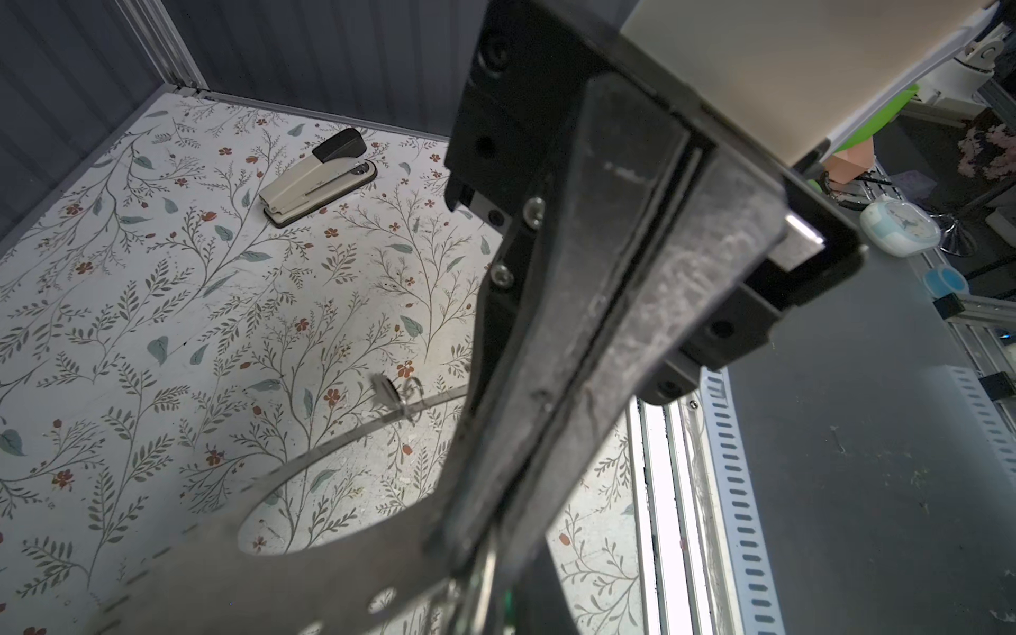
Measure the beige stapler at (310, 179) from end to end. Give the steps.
Physical size ≈ 14.0 cm
Edge pixels: (265, 203), (365, 151)
Apparent size = √((365 − 265)² + (203 − 151)²) = 113 px
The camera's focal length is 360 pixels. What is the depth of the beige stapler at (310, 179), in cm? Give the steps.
Depth = focal length × physical size / apparent size = 360 × 14.0 / 113 = 44.6 cm
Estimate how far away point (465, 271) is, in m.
0.46
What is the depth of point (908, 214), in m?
0.59
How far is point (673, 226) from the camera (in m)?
0.06
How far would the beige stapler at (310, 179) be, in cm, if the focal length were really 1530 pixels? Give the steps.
Depth = focal length × physical size / apparent size = 1530 × 14.0 / 113 = 189.6 cm
